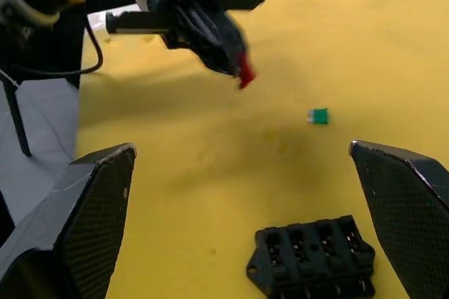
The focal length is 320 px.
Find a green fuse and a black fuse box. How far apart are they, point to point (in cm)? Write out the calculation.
Green fuse: pixel (317, 116), depth ≈ 30.5 cm
Black fuse box: pixel (317, 264), depth ≈ 18.6 cm
Difference across the image ≈ 9.7 cm
Depth difference = 30.5 - 18.6 = 11.9 cm
Total distance = sqrt(difference across the image^2 + depth difference^2) = sqrt(9.7^2 + 11.9^2) = 15.4 cm
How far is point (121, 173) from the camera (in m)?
0.089
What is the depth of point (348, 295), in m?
0.187
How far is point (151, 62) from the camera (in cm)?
40.2
